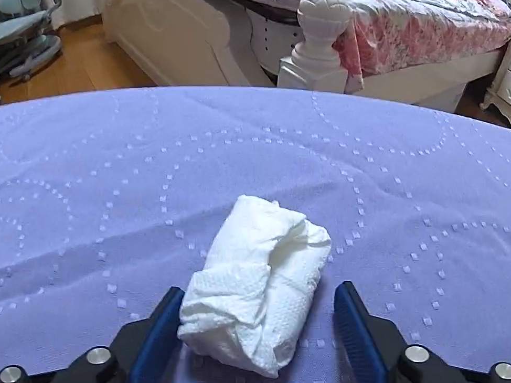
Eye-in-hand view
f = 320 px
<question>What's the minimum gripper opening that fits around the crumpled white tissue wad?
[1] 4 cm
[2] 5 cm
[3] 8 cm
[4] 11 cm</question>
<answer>[1]</answer>
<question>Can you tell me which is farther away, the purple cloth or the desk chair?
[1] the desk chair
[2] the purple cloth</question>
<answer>[1]</answer>
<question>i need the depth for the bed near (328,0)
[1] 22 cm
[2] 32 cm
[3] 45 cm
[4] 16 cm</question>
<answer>[3]</answer>
